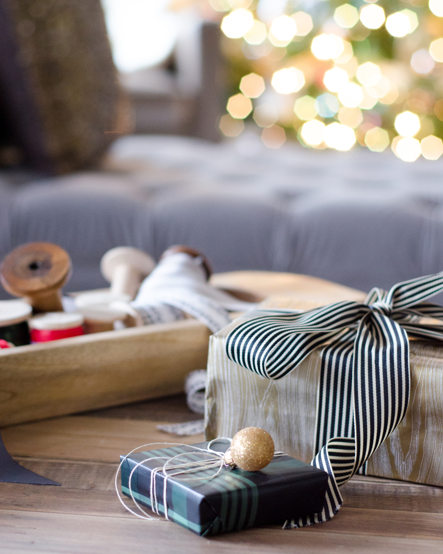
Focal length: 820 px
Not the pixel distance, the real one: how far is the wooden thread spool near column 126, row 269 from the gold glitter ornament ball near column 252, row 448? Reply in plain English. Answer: Straight-line distance, the wooden thread spool near column 126, row 269 to the gold glitter ornament ball near column 252, row 448: 344 mm.
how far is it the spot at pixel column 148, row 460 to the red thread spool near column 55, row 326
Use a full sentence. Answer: The actual distance between the spot at pixel column 148, row 460 and the red thread spool near column 55, row 326 is close to 160 mm.
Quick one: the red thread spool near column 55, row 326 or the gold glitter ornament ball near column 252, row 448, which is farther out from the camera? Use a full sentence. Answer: Measured from the camera, the farther of the gold glitter ornament ball near column 252, row 448 and the red thread spool near column 55, row 326 is the red thread spool.
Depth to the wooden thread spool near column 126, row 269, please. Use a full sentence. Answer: The distance from the camera to the wooden thread spool near column 126, row 269 is 772 mm.
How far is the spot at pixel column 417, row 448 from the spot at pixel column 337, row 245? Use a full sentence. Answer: The estimated distance from the spot at pixel column 337, row 245 to the spot at pixel column 417, row 448 is 446 mm.
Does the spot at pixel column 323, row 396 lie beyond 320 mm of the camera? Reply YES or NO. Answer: YES.
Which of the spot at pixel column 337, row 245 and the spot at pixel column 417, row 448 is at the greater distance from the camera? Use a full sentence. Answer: Comparing the spot at pixel column 417, row 448 and the spot at pixel column 337, row 245, the more distant object is the spot at pixel column 337, row 245.
